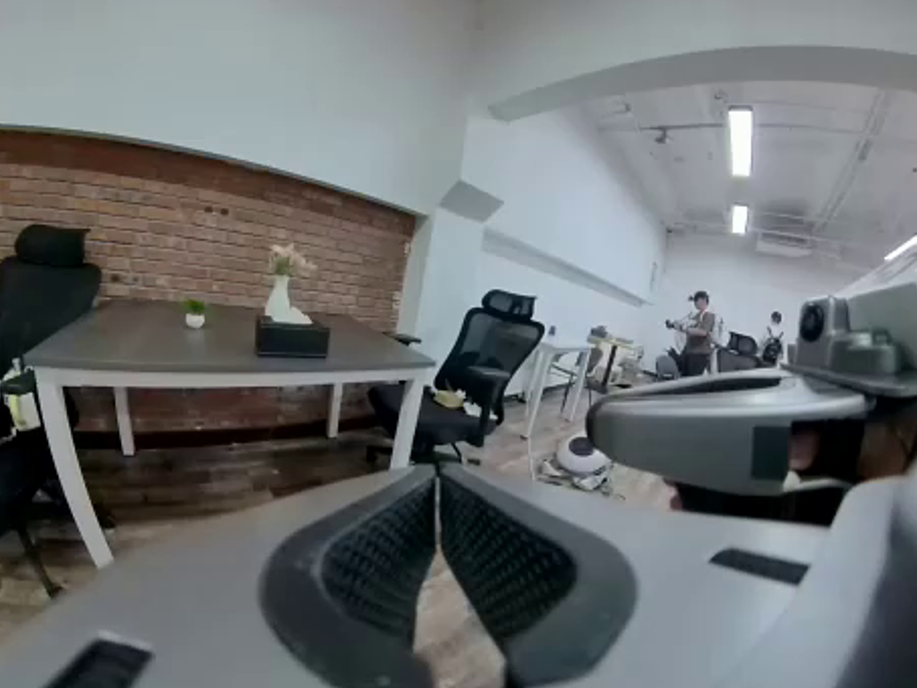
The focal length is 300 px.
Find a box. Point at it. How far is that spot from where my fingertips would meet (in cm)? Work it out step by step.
Where the fingertips would meet: at (456, 460), depth ≈ 11.0 cm
Box: at (276, 338), depth ≈ 79.7 cm
Forward = object depth - fingertip depth = 79.7 - 11.0 = 68.7 cm
Right of the fingertips ≈ -45.3 cm
Down from the fingertips ≈ -0.3 cm
Total distance = sqrt(forward^2 + right^2 + down^2) = sqrt(68.7^2 + (-45.3)^2 + (-0.3)^2) = 82.3 cm
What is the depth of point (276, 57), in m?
1.025
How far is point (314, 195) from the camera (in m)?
1.451
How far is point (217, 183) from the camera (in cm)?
113.9
